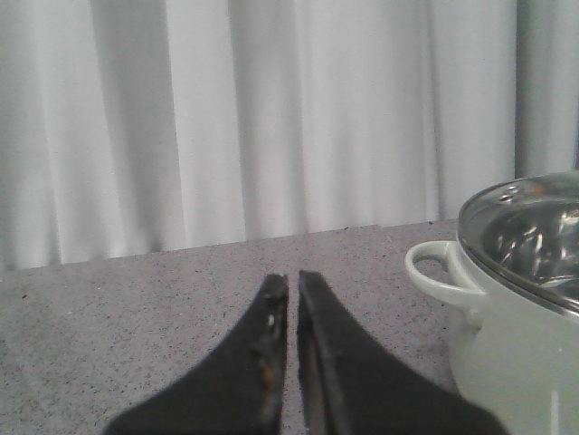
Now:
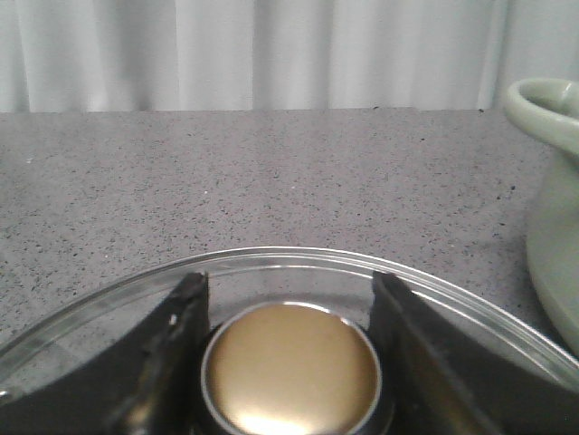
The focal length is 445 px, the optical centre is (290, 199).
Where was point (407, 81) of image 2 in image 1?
[368, 205]
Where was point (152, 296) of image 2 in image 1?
hidden
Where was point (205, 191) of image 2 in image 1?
[215, 323]
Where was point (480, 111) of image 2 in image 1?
[430, 223]
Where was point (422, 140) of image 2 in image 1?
[384, 256]
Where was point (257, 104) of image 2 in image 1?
[249, 235]
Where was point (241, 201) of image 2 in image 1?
hidden
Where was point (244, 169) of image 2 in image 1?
[244, 299]
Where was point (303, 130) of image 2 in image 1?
[289, 257]
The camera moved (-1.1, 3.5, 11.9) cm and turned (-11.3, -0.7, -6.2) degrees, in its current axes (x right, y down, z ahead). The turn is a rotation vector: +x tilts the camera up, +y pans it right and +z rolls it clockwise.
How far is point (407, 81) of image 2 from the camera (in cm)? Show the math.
Match in image 1: (368, 205)
Lens distortion: small
Without the rotation = (368, 205) rotated by (11.3, 0.7, 6.2) degrees = (379, 125)
Disparity in y = 125 − 81 = 44 px
Pixels from centre = 125 − 199 = -74 px
Depth = (focal length × move down − pixels from centre × move ahead) ÷ disparity = (445 × 3.5 − (-74) × 11.9) ÷ 44 = (1557.5 − (-880.6)) ÷ 44 = 2438.1 ÷ 44 = 55.4 cm
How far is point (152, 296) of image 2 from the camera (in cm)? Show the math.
Match in image 1: hidden, so can't triangulate
Depth by eye ≈ 25.5 cm
